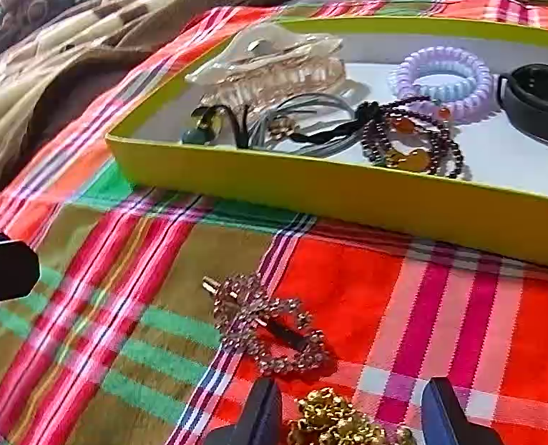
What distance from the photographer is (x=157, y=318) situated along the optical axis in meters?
0.169

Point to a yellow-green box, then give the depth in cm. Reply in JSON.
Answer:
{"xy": [408, 208], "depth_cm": 14.7}

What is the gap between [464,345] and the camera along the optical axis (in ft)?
0.399

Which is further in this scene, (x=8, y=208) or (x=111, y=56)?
(x=111, y=56)

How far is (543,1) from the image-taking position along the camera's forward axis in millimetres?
645

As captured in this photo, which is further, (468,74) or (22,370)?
(468,74)

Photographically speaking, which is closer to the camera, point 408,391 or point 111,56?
point 408,391

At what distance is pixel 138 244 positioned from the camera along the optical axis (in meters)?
0.206

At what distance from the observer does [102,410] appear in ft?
0.476

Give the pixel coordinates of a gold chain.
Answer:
[345,434]

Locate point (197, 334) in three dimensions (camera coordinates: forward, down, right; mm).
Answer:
(157, 40, -29)

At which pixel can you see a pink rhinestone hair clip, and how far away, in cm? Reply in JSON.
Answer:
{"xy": [272, 325], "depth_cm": 14.0}

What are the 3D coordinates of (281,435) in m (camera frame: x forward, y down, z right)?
(0.120, 0.063, 0.001)

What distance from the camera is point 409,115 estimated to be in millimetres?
195

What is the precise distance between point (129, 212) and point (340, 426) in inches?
6.27

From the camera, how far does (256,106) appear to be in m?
0.239

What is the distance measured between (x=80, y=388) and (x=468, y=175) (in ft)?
0.597

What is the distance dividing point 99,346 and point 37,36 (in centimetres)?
152.9

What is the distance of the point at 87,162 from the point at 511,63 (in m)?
0.282

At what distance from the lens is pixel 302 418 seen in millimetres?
121
